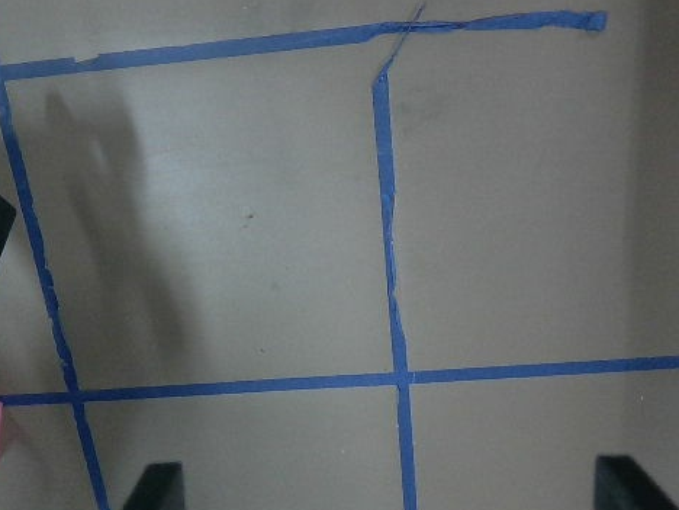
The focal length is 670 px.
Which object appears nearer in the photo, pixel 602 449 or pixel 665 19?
pixel 665 19

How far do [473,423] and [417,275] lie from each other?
12.3 centimetres

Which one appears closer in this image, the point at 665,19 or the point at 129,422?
the point at 665,19

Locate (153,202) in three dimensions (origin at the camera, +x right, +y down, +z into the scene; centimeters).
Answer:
(-12.4, -3.5, 44.8)

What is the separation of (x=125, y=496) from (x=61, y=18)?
35.8cm

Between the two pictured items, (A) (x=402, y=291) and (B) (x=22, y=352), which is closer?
(A) (x=402, y=291)

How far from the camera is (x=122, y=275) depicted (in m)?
0.468

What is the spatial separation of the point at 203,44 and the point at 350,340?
0.220 metres

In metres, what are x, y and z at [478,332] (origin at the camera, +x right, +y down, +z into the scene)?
(0.095, 0.053, 0.467)

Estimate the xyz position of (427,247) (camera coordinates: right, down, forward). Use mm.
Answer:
(58, -5, 448)

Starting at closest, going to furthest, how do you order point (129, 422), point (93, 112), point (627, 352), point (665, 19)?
point (665, 19)
point (93, 112)
point (627, 352)
point (129, 422)

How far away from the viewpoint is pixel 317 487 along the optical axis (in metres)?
0.521

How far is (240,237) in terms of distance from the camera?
45.3cm

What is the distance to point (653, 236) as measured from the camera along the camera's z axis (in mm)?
436

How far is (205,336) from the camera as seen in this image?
481 millimetres

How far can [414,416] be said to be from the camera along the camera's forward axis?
494 millimetres

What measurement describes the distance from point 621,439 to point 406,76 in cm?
30.2

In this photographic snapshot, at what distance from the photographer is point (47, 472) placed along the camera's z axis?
53.2 centimetres

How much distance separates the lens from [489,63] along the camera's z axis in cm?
40.4

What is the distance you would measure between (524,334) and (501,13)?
0.696 ft

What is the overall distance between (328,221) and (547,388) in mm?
196

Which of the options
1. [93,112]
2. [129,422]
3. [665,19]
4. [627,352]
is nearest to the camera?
[665,19]

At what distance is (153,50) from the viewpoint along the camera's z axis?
0.412m
